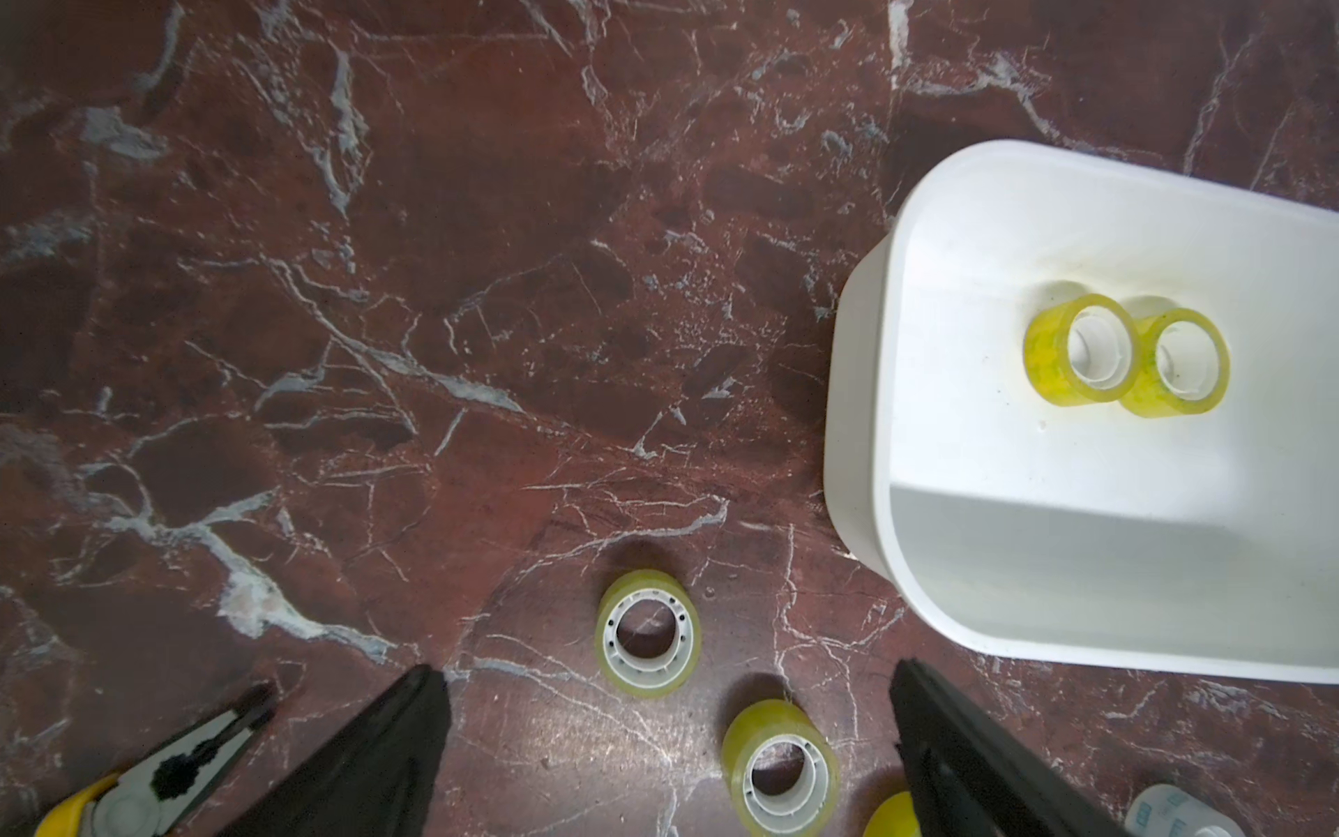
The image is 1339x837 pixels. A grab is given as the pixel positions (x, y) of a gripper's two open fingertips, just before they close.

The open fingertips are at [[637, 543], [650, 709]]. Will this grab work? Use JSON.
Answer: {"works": true}

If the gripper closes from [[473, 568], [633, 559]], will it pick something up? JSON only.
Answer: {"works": false, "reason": "finger_hits_object"}

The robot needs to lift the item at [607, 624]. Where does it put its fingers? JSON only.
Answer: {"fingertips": [[572, 649], [718, 601]]}

